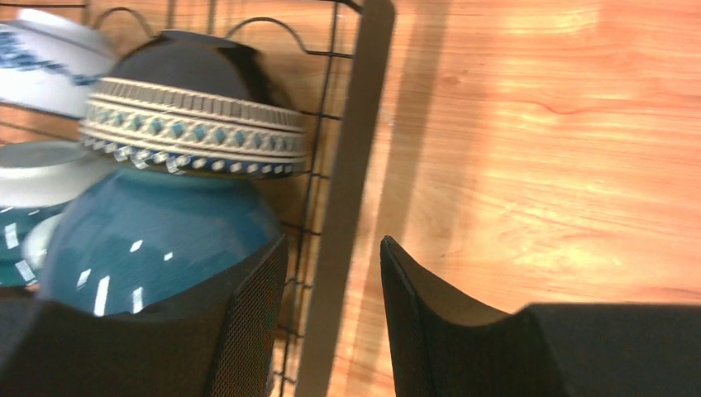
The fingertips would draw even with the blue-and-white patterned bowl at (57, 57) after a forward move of 10 cm.
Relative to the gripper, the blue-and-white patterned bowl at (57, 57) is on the left.
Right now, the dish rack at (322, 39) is 15 cm from the gripper tips.
